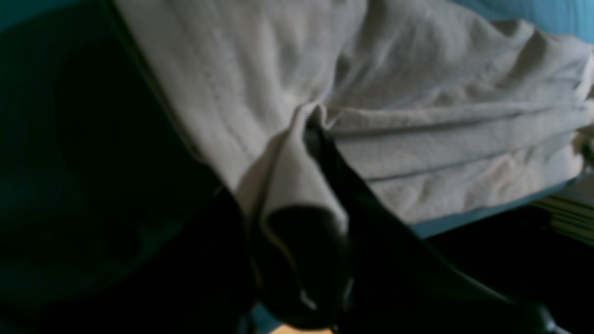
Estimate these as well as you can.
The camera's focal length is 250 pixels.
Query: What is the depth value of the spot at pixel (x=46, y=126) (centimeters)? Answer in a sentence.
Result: Measured from the camera, the spot at pixel (x=46, y=126) is 8 centimeters away.
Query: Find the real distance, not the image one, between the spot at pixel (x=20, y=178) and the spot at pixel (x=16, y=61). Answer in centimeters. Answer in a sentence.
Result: The distance from the spot at pixel (x=20, y=178) to the spot at pixel (x=16, y=61) is 3 centimeters.
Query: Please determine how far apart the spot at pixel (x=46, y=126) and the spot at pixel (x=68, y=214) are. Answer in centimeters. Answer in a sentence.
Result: Measured in 3D, the distance from the spot at pixel (x=46, y=126) to the spot at pixel (x=68, y=214) is 3 centimeters.
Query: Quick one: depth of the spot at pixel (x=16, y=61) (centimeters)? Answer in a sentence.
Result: Measured from the camera, the spot at pixel (x=16, y=61) is 7 centimeters away.
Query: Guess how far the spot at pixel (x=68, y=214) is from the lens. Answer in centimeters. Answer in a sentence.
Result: The range from the camera to the spot at pixel (x=68, y=214) is 8 centimeters.
